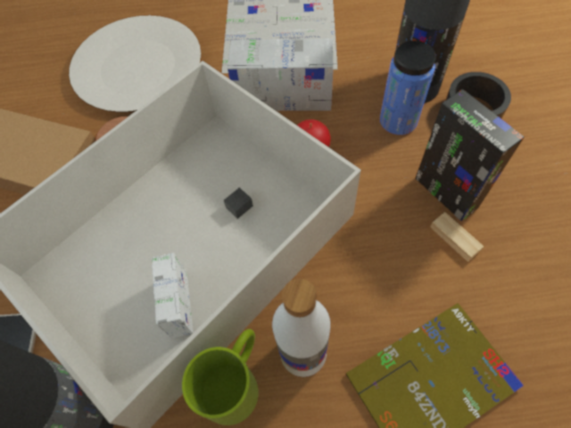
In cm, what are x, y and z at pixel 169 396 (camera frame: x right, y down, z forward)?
(-13.8, 21.8, 55.7)

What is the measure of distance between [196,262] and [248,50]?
341mm

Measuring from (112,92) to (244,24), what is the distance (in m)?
0.285

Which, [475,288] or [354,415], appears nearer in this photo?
[354,415]

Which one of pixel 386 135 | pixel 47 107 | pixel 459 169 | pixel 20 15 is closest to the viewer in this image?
pixel 459 169

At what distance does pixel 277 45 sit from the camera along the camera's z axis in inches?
29.03

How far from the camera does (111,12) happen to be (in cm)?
94.6

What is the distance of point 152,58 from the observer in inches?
34.34

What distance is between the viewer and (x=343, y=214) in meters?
0.659

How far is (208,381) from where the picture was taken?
23.29 inches

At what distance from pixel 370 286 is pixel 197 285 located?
0.791ft

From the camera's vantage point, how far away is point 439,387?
570 millimetres

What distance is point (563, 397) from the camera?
22.30 inches

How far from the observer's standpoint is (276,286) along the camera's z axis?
619 mm

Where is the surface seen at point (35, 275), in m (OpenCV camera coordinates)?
(-0.361, 0.089, 0.674)

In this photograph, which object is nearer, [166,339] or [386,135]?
[166,339]

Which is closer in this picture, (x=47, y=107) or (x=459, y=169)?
(x=459, y=169)

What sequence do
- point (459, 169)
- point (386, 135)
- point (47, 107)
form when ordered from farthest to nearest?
1. point (47, 107)
2. point (386, 135)
3. point (459, 169)

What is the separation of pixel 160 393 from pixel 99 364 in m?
0.132

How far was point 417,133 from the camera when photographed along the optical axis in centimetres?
76.5

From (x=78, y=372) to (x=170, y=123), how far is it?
1.260 ft

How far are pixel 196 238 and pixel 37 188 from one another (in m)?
0.220

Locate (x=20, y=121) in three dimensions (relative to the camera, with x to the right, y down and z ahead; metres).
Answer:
(-0.432, -0.150, 0.760)
